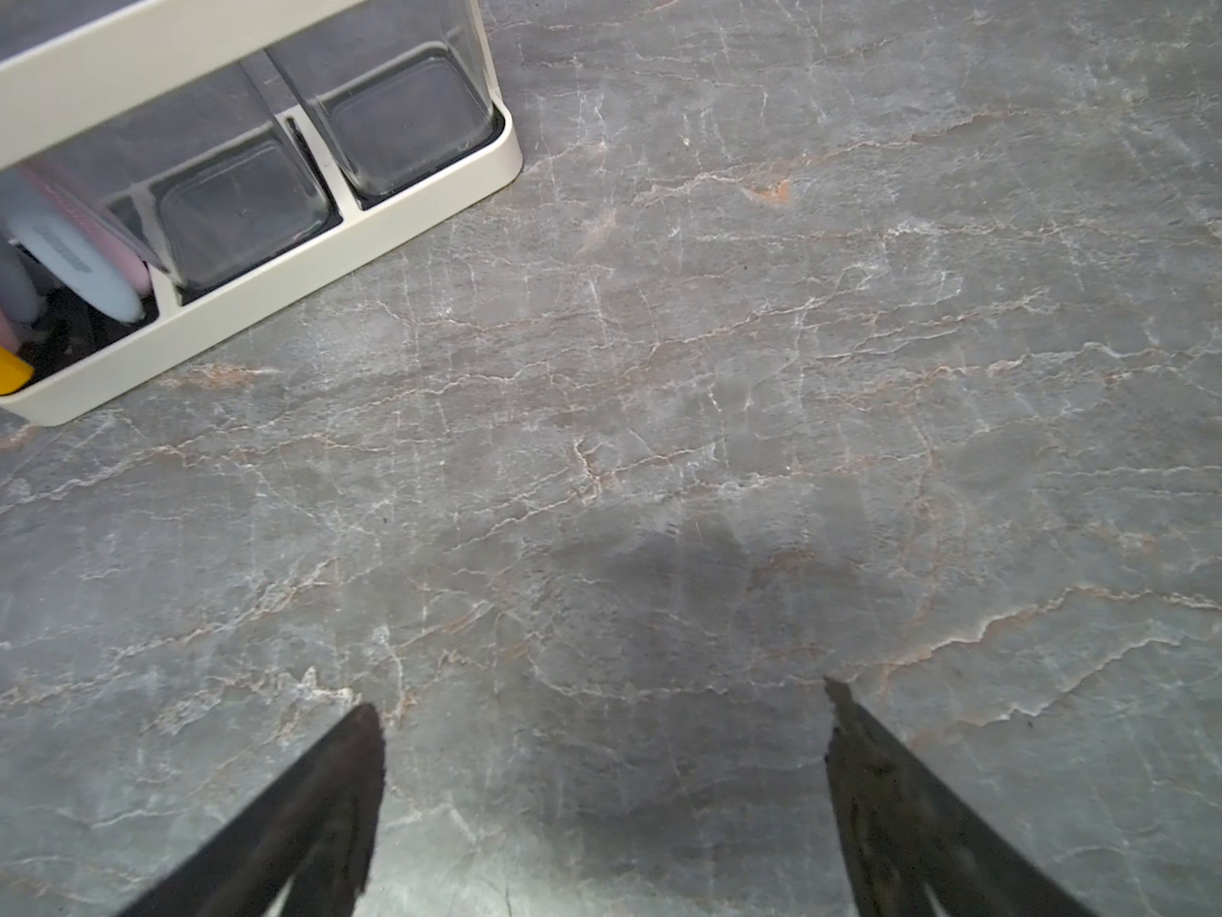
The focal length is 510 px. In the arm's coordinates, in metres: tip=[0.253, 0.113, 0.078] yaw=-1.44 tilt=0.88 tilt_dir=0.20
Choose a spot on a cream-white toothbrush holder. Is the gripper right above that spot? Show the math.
Cream-white toothbrush holder: pixel (257, 308)
Where the gripper would land: (622, 720)
Gap right in the picture: about -0.151 m
Gap up in the picture: about 0.143 m
Picture right, in the arm's axes = (cos(yaw), sin(yaw)) = (cos(-1.44), sin(-1.44)) = (0.130, -0.991)
Picture up, in the arm's axes = (-sin(yaw), cos(yaw)) = (0.991, 0.130)
Move = gap right * picture right + gap up * picture up = -0.151 * (0.130, -0.991) + 0.143 * (0.991, 0.130) = (0.122, 0.168) m
New position = tip + move = (0.253, 0.113) + (0.122, 0.168) = (0.375, 0.281) m
Distance to move = sqrt(0.122^2 + 0.168^2) = 0.208 m
Lined up (within 0.02 m)? 0.208 >= 0.02, so no
